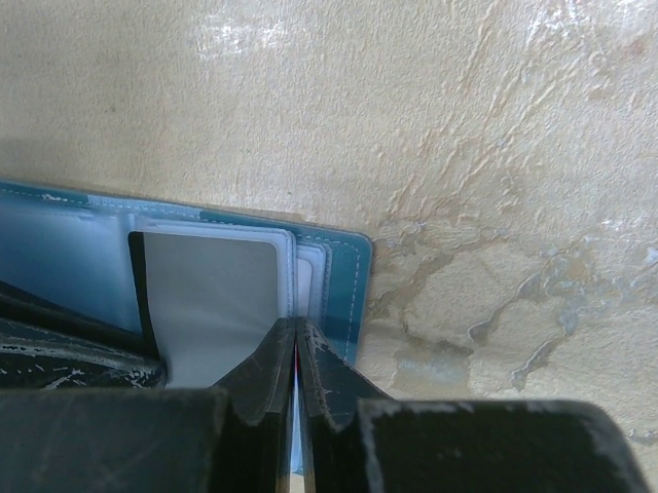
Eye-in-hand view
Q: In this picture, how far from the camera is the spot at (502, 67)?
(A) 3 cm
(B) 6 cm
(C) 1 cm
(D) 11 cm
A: (D) 11 cm
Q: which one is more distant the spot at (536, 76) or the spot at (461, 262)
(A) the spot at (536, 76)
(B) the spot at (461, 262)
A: (B) the spot at (461, 262)
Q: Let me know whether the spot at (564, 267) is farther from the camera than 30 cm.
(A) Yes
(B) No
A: (B) No
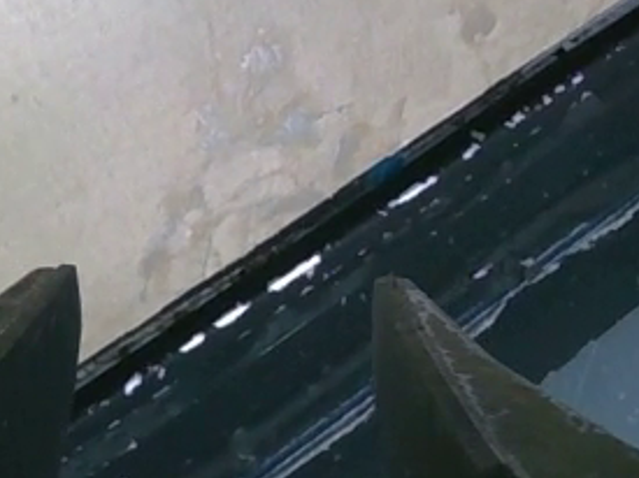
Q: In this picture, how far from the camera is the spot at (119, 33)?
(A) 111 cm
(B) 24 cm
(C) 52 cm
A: (B) 24 cm
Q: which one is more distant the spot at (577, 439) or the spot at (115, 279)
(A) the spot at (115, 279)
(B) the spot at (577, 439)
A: (A) the spot at (115, 279)
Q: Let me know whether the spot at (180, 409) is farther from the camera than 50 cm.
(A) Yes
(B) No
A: (B) No
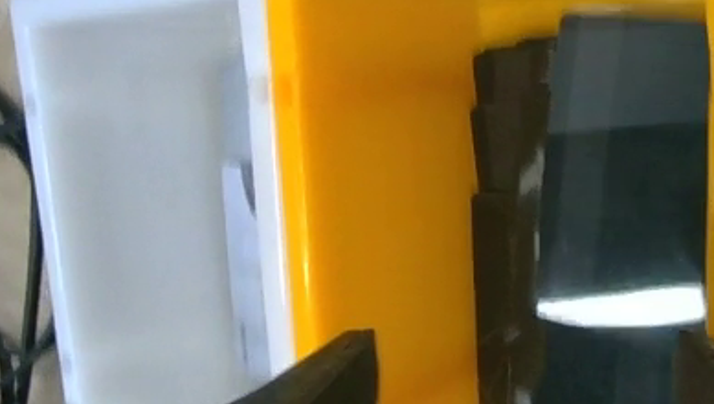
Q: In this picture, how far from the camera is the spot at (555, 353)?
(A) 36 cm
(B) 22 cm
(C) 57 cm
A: (B) 22 cm
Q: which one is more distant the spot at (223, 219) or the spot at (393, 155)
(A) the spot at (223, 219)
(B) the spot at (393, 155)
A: (A) the spot at (223, 219)
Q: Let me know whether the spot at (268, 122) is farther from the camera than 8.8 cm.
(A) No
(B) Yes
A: (B) Yes
